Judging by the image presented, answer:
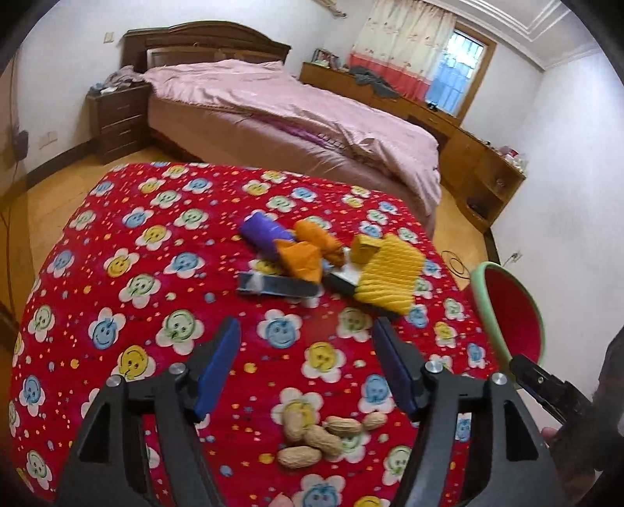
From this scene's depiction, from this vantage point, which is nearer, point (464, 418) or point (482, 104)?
point (464, 418)

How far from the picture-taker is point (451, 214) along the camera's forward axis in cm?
207.8

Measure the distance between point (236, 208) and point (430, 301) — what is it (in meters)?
0.278

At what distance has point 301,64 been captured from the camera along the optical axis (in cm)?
265.0

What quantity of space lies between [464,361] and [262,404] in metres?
0.233

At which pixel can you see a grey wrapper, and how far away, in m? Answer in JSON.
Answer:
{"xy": [273, 287], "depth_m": 0.218}

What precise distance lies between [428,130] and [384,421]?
10.663 feet

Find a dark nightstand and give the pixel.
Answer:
[117,117]

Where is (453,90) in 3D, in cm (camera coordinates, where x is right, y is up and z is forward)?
(205.5, 237.6, 231.5)

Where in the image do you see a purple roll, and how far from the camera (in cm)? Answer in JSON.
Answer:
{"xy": [261, 233], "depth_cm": 25.0}

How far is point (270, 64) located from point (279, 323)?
9.478 feet

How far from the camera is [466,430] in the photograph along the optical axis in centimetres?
16.0

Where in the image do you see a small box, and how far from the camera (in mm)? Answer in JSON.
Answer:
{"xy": [343, 279], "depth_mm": 236}

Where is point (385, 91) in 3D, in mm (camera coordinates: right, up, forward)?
(986, 2148, 2438)

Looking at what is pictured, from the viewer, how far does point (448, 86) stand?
2.317 meters

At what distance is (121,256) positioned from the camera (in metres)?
0.194

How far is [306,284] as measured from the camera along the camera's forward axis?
219 millimetres

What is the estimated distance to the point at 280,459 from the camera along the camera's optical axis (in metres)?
0.117

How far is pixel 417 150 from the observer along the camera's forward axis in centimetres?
110.3

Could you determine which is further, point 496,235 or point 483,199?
point 483,199

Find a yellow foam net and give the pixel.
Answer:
[390,273]

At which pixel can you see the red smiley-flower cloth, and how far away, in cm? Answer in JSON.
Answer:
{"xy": [128, 296], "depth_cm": 17.0}
